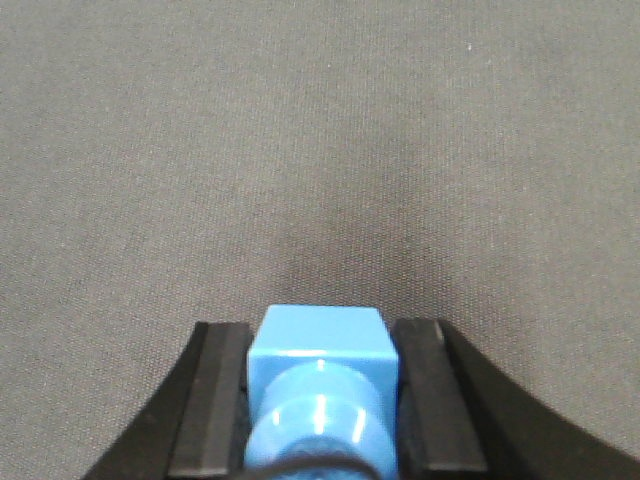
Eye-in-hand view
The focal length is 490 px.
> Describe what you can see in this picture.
A shiny light blue object with a squared top and a rounded front sits between the black gripper fingers, against a plain dark grey woven surface.
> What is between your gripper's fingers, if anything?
A shiny light blue object.
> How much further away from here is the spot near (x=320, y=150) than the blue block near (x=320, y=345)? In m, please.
It's 0.213 meters farther away.
